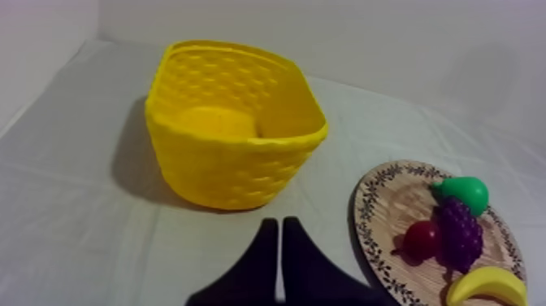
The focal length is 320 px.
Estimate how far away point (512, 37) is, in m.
0.61
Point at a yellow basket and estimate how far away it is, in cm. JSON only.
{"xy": [227, 171], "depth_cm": 29.5}
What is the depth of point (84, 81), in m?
0.48
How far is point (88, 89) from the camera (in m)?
0.46
